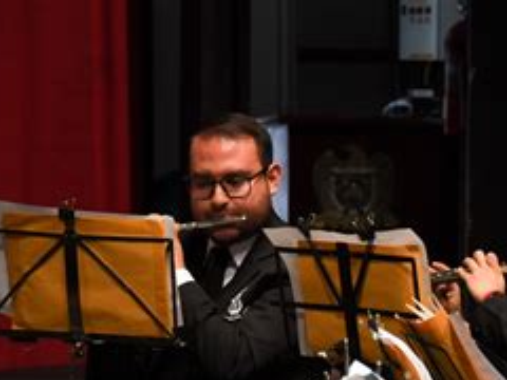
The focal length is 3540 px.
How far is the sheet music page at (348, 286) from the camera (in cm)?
764.6
